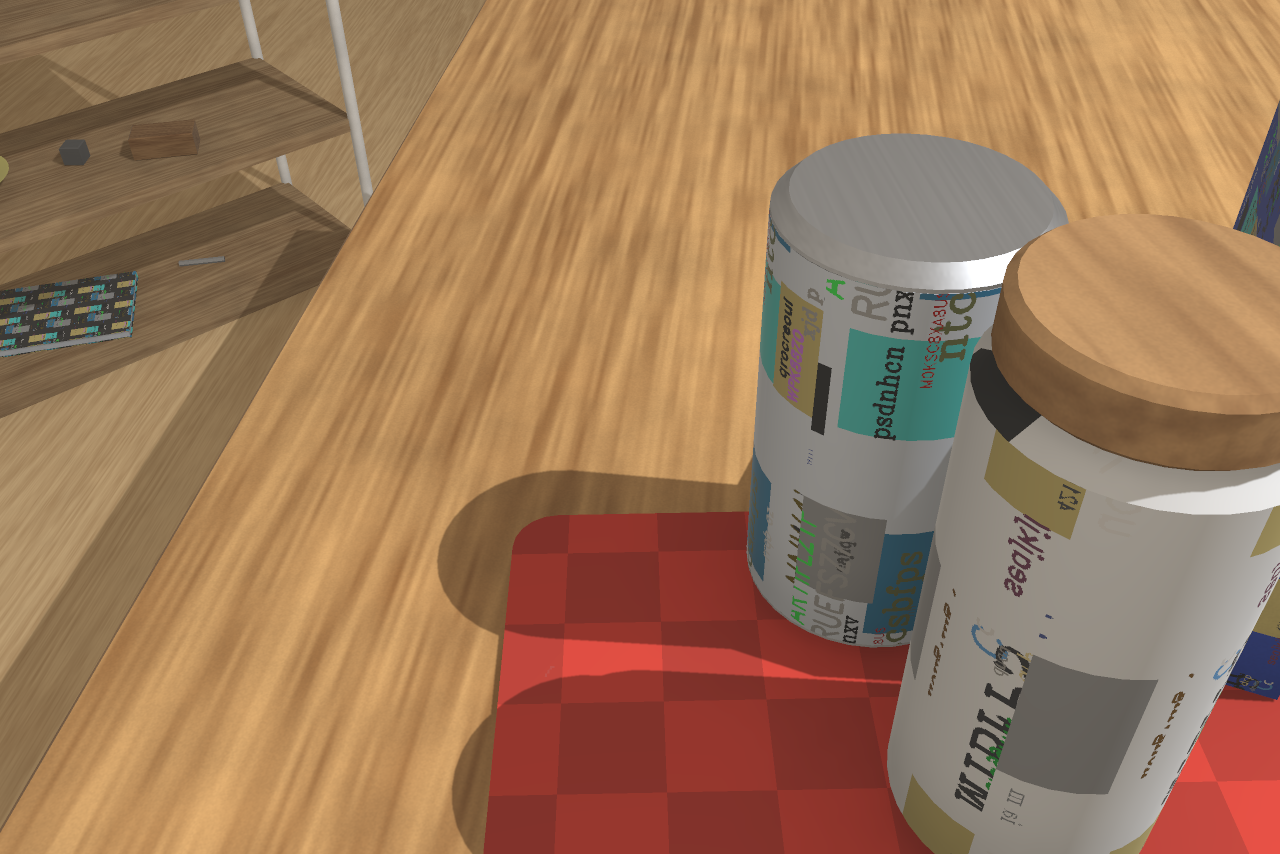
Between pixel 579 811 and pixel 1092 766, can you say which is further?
pixel 579 811

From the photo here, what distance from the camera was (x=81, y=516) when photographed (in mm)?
1319

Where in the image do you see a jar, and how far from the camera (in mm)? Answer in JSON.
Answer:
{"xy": [1094, 538], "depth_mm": 188}

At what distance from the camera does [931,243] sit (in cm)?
24.3

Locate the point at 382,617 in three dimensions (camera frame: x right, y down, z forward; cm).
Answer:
(-7.3, 5.4, 33.0)

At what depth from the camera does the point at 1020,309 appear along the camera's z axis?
7.39 inches

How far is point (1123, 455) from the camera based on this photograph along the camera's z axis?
179 mm

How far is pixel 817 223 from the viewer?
0.820ft

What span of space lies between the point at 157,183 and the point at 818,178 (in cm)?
136.6

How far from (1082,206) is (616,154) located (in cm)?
20.8

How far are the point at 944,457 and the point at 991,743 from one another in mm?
67

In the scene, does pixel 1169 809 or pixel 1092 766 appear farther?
pixel 1169 809

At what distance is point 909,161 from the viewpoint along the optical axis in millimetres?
271

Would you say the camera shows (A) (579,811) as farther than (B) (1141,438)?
Yes

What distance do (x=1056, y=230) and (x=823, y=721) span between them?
5.78 inches

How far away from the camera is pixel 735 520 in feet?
1.160

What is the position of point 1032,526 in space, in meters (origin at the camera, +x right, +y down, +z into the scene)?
(0.066, 0.017, 0.195)

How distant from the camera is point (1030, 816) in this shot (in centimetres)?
23.7
